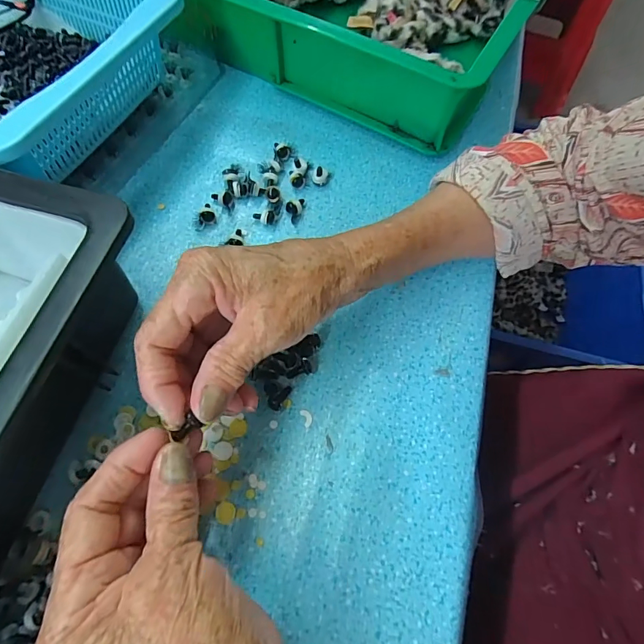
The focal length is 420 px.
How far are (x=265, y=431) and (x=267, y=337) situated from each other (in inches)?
3.57

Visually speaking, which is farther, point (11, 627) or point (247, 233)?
point (247, 233)

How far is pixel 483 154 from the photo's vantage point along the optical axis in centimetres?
27.6

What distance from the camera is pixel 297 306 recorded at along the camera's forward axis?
0.209 metres

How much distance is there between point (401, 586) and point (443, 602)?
2.3 cm

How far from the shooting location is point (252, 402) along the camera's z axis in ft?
0.768

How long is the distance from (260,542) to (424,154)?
0.312m

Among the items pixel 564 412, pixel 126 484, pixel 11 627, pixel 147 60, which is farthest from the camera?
pixel 564 412

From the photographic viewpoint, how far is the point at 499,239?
0.281 metres

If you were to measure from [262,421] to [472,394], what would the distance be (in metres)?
0.137

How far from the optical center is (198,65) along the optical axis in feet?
1.293

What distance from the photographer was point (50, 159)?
0.927 feet

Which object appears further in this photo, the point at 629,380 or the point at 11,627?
the point at 629,380

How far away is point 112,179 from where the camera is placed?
334mm

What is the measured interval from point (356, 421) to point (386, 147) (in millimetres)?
239

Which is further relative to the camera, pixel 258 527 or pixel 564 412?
pixel 564 412

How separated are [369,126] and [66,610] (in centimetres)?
36.9

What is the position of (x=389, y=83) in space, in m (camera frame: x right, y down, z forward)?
(0.054, -0.192, 0.322)

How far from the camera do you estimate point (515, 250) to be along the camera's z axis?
0.941 feet

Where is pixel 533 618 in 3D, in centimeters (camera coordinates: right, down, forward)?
(17.0, 23.7, 37.5)

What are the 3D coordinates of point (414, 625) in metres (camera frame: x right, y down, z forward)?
(0.047, 0.155, 0.238)

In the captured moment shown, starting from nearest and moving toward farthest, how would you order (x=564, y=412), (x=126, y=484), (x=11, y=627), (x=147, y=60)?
1. (x=126, y=484)
2. (x=11, y=627)
3. (x=147, y=60)
4. (x=564, y=412)

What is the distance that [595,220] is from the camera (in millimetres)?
280
